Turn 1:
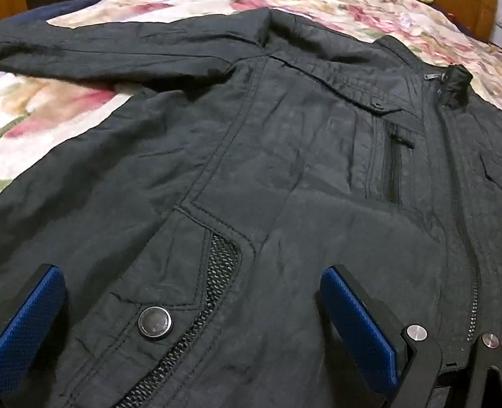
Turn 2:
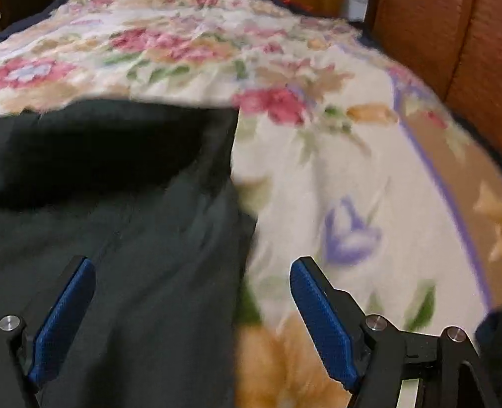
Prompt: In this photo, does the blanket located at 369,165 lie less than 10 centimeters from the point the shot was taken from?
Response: No

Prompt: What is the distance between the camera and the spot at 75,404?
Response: About 12.1 centimeters.

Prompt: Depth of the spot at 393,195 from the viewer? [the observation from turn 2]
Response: Estimated at 31.5 centimeters.

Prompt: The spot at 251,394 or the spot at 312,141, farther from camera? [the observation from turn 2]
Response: The spot at 312,141, I'd say.

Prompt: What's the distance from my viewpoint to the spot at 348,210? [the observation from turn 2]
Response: Somewhere near 29.1 centimeters.

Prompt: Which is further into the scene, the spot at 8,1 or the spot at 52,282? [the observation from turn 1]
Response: Farther: the spot at 8,1

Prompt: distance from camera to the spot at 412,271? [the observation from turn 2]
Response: Estimated at 24.8 centimeters.

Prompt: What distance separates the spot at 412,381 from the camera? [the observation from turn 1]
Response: Close to 5.9 centimeters.

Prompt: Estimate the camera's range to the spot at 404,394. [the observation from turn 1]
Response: It's 5.5 centimeters away.

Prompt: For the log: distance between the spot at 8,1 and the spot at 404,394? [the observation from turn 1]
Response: I'd say 127.1 centimeters.

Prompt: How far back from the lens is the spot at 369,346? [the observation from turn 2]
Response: 7.3 centimeters.

